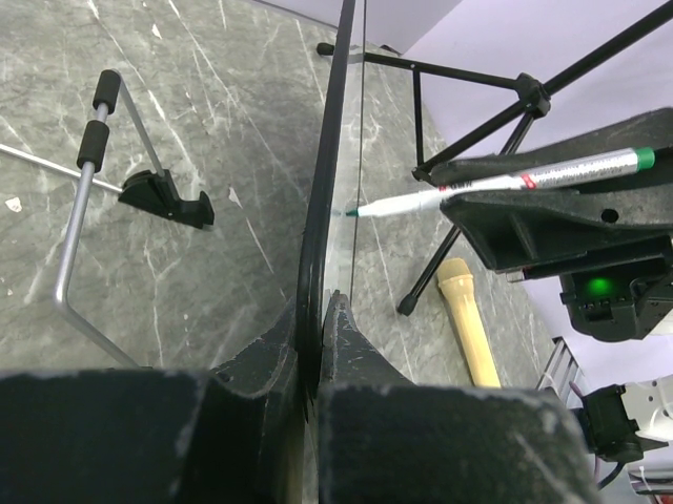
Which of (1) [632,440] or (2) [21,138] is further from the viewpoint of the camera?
(1) [632,440]

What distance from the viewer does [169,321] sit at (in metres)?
0.309

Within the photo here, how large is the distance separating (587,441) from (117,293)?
0.623 meters

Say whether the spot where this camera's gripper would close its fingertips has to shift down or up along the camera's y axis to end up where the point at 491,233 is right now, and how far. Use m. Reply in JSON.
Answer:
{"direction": "up", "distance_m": 0.029}

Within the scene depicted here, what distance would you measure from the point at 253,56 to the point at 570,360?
82.1 centimetres

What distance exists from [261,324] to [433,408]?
0.344 m

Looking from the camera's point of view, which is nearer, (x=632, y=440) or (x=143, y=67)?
(x=143, y=67)

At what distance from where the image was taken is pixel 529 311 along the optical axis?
2.654 ft

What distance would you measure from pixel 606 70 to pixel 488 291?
0.442 metres

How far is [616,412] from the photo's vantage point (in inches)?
21.18

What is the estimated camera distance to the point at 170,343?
11.92 inches

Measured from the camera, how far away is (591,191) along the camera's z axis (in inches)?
7.72

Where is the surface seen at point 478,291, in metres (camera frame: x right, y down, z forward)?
(0.241, 0.062, 0.689)

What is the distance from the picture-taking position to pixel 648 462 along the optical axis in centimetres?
76.8

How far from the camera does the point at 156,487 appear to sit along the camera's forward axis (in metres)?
0.029

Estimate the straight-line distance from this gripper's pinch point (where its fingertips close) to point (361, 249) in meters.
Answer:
0.365

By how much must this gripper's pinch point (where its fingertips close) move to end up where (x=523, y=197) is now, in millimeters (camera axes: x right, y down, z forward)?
(90, -43, 34)

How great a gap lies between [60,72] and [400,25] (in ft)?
2.311

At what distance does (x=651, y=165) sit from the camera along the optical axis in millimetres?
180

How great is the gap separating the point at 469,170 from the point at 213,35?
42.9cm

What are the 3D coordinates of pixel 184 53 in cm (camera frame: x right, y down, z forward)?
(-16.2, -21.8, 44.0)

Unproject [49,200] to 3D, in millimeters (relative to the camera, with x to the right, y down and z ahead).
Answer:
(-200, -38, 286)

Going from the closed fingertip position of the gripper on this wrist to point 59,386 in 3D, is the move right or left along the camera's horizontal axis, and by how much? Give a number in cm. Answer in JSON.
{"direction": "left", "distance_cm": 1.7}

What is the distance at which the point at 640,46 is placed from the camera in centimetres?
68.2

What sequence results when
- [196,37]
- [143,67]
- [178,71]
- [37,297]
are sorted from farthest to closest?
[196,37] > [178,71] > [143,67] > [37,297]

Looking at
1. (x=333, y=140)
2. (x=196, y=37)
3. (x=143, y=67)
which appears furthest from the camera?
(x=196, y=37)

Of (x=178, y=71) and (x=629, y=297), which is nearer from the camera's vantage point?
(x=629, y=297)
